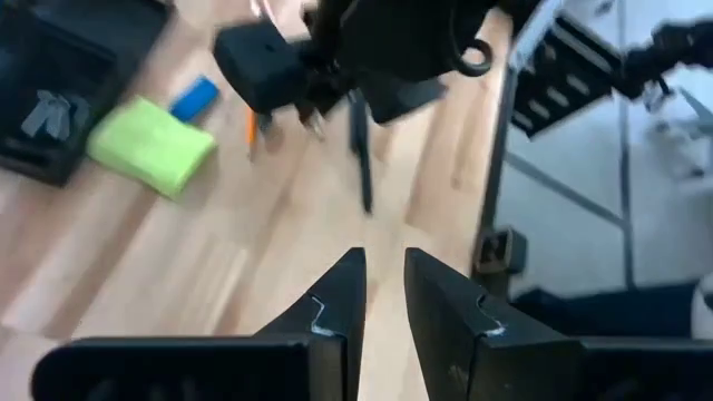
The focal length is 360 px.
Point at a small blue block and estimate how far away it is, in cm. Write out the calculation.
Pixel: (194, 98)
Opposite edges: (178, 117), (213, 82)
Size in pixels = sqrt((213 - 178)^2 + (117 - 82)^2) = 49 px
Real size ≈ 4.9 cm
Depth = focal length * real size / size in pixels = 360 * 4.9 / 49 = 36.0 cm
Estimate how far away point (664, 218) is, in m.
2.05
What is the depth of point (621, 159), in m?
2.09
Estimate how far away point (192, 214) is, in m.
0.31
